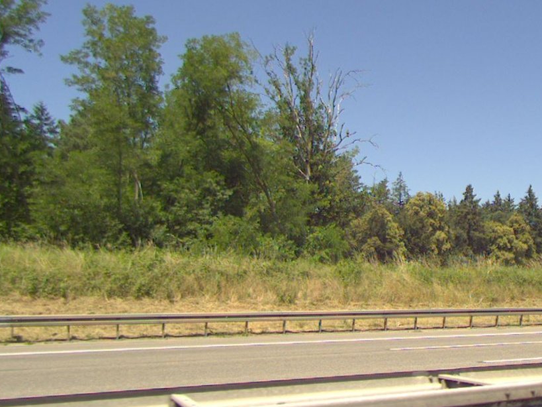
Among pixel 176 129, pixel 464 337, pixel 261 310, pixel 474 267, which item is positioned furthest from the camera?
pixel 176 129

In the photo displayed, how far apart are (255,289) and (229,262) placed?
5.17ft

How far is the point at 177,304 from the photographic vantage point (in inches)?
943

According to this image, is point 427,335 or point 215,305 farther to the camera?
point 215,305

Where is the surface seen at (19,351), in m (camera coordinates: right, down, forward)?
(-5.60, 3.28, 16.04)

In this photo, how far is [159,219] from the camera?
4163cm

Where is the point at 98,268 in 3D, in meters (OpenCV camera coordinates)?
(-5.93, 2.28, 24.69)

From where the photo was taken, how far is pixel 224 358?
515 inches

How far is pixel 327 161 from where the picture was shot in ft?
153

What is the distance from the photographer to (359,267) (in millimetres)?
29021

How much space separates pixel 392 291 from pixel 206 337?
420 inches

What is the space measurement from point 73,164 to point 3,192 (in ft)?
11.3

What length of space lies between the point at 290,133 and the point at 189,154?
9.36 m

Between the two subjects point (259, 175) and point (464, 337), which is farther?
point (259, 175)

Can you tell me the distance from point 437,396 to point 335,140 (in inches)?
1650

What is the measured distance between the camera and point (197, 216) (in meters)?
42.0

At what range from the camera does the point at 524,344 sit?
1466 centimetres

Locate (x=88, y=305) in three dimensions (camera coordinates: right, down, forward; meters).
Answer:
(-5.87, 3.27, 22.88)

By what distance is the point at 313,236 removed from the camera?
135 feet

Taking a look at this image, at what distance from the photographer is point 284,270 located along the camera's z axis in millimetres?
27301

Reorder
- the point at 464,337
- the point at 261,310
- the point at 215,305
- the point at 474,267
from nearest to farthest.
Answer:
the point at 464,337, the point at 261,310, the point at 215,305, the point at 474,267

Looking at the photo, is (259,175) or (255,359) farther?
(259,175)

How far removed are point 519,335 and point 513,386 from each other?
14.9m
